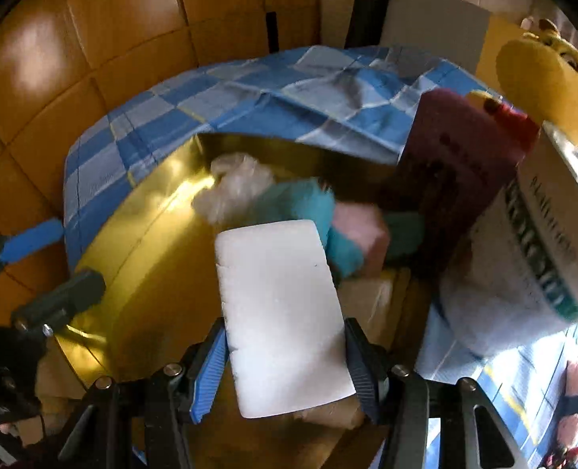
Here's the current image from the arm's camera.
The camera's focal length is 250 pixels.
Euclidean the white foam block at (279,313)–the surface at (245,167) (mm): 157
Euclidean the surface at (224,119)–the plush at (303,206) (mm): 302
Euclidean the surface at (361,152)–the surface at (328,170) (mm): 84
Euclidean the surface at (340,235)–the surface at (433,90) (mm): 164
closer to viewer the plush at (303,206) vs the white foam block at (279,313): white foam block
